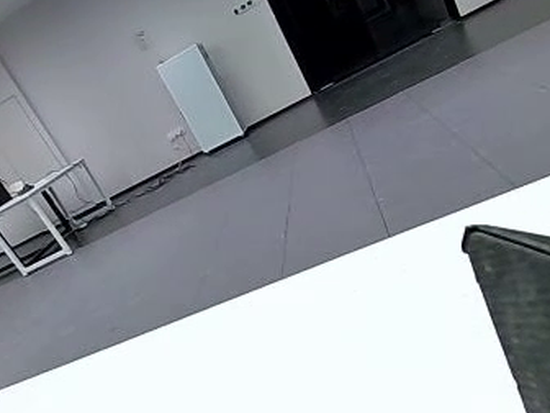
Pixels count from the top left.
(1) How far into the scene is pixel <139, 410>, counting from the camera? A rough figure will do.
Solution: 47 cm
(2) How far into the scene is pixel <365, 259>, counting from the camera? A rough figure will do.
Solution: 54 cm
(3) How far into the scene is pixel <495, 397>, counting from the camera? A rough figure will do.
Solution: 29 cm
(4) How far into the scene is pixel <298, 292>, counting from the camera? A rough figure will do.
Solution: 55 cm
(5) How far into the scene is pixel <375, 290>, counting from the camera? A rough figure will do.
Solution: 47 cm
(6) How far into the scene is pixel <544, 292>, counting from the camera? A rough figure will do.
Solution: 7 cm
